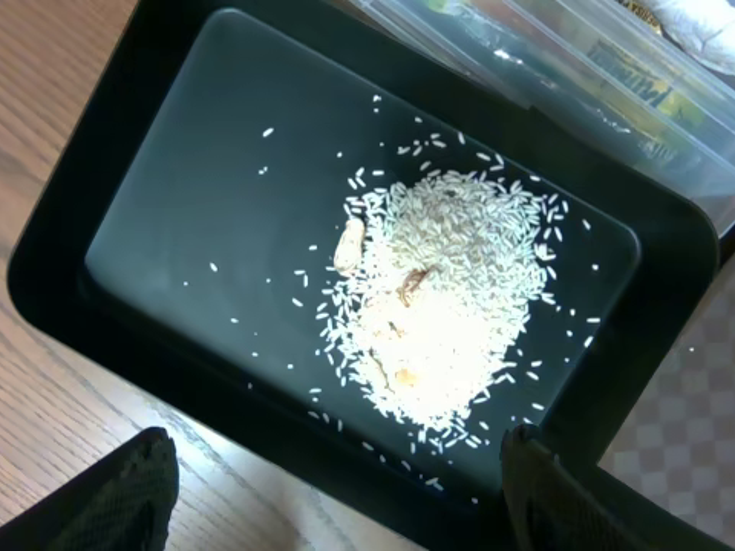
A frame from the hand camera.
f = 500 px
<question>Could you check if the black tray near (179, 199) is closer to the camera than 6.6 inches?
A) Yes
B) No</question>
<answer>B</answer>
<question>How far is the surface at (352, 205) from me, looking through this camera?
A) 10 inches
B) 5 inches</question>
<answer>A</answer>
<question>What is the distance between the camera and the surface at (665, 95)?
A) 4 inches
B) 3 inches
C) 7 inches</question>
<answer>C</answer>
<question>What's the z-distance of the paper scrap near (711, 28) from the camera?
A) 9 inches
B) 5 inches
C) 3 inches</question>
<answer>A</answer>
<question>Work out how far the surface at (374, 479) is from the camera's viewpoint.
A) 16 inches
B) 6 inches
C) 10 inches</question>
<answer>C</answer>
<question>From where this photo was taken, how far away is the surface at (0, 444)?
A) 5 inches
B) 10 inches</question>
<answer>B</answer>
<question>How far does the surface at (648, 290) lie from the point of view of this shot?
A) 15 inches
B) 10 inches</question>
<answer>B</answer>
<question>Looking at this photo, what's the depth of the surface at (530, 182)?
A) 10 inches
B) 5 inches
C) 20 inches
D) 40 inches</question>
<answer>A</answer>
